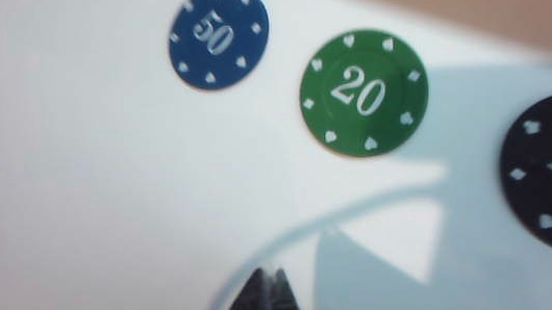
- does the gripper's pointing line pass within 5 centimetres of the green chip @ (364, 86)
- yes
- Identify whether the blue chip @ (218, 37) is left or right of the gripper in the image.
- left
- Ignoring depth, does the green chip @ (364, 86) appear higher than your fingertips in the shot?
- yes
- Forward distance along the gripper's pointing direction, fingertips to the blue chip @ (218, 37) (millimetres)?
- 83 millimetres
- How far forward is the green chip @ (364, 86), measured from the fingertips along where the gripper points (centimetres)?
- 5.6 centimetres
